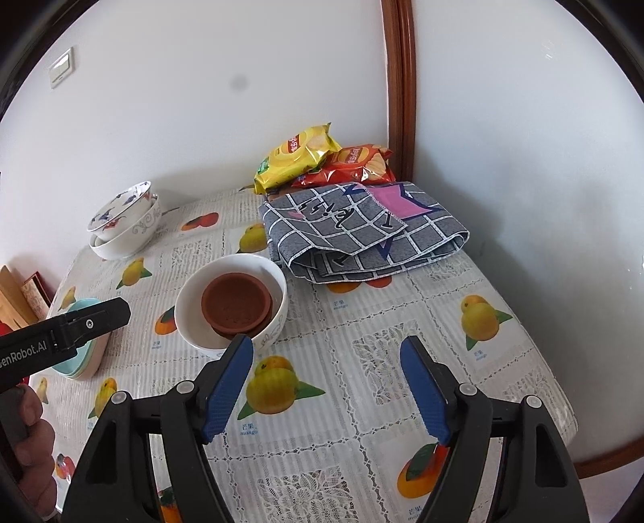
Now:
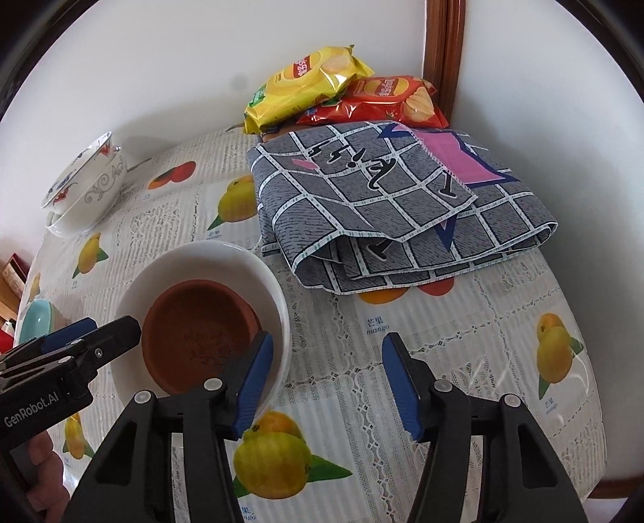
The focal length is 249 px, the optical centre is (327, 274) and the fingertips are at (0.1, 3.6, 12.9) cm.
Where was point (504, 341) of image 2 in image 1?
[431, 312]
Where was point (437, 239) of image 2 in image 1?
[377, 254]
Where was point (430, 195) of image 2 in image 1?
[375, 228]
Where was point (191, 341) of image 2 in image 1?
[228, 310]
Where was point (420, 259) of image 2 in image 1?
[366, 265]
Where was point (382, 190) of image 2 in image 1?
[344, 228]
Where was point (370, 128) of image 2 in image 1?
[338, 189]
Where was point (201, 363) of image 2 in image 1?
[233, 321]
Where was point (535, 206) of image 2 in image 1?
[450, 223]
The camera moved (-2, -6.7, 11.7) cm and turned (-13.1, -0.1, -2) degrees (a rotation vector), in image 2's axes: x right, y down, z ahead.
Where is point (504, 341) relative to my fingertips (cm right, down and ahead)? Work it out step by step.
In image 1: (431, 312)
Lens distortion: too large to triangulate
Estimated depth ≈ 15.5 cm
Right of the camera ≈ 14.1 cm
Down from the camera ≈ 5.3 cm
Offset = (right, down, depth) − fingertips = (14.1, 5.3, 15.5) − (0.1, 3.6, 12.9) = (14.0, 1.7, 2.6) cm
Between the fingers? no
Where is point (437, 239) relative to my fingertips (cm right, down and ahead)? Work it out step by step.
In image 1: (377, 254)
Lens distortion: too large to triangulate
Estimated depth ≈ 18.3 cm
Right of the camera ≈ 8.8 cm
Down from the camera ≈ -2.8 cm
Offset = (right, down, depth) − fingertips = (8.8, -2.8, 18.3) − (0.1, 3.6, 12.9) = (8.7, -6.4, 5.4) cm
Between the fingers? no
